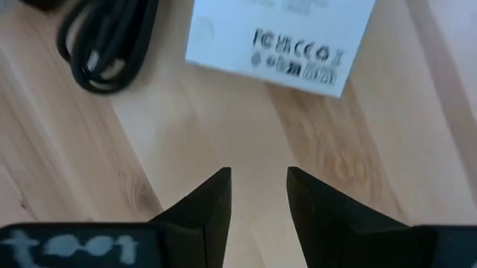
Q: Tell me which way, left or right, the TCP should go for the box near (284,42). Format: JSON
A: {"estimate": "right"}
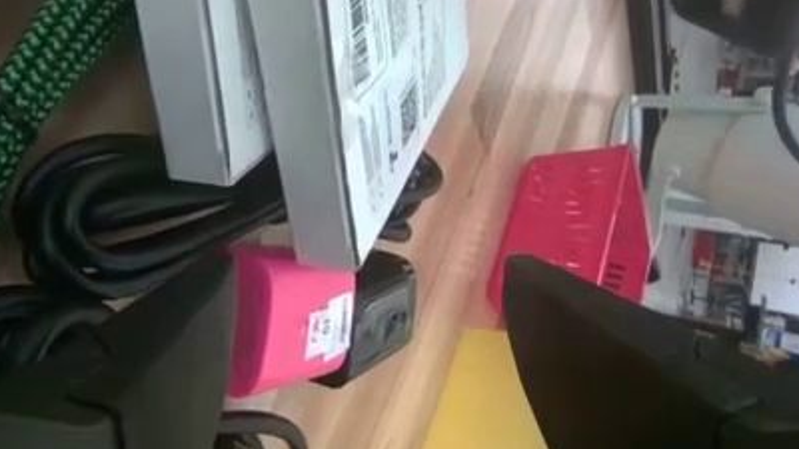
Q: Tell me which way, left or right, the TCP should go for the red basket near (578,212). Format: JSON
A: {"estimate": "right"}
